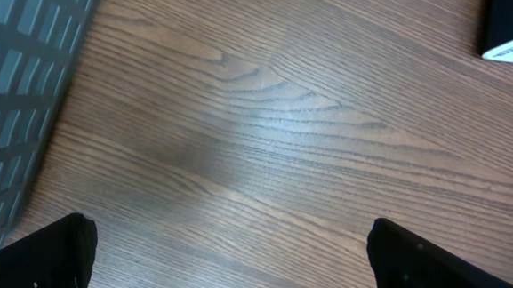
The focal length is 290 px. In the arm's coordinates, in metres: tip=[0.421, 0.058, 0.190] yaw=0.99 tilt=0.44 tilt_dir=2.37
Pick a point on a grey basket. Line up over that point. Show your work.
Grey basket: pixel (20, 9)
Going straight down, the gripper lands at: (210, 156)
Error right in the image ≈ -0.105 m
Error up in the image ≈ 0.094 m
Image right, in the arm's axes = (cos(yaw), sin(yaw)) = (cos(0.99), sin(0.99)) = (0.549, 0.836)
Image up, in the arm's axes = (-sin(yaw), cos(yaw)) = (-0.836, 0.549)
Move = error right · image right + error up · image up = -0.105 · (0.549, 0.836) + 0.094 · (-0.836, 0.549) = (-0.136, -0.036) m
New position = tip + move = (0.421, 0.058) + (-0.136, -0.036) = (0.285, 0.022) m
Distance to move = √((-0.136)² + (-0.036)²) = 0.141 m
Lined up before moving (within 0.02 m)? 0.141 ≥ 0.02, so no
